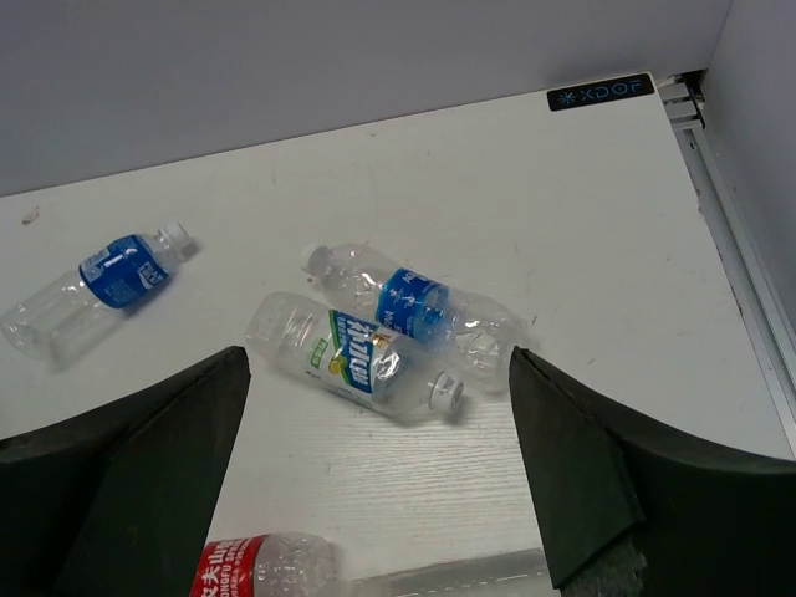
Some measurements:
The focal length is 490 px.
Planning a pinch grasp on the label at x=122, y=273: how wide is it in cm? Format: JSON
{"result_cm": 7.1}
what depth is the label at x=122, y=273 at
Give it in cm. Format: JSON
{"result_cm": 51.8}
